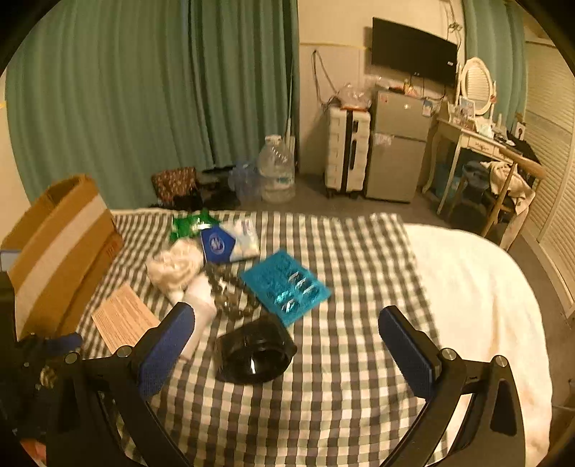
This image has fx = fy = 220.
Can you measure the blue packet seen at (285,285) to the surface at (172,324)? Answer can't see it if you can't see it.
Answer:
6.9 inches
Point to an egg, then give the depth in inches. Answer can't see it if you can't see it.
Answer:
can't see it
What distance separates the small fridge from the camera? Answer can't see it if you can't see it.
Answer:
47.3 inches
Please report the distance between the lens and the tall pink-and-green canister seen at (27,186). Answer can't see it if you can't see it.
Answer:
can't see it
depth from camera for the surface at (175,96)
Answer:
50.9 inches
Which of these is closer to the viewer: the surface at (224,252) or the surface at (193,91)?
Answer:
The surface at (224,252)
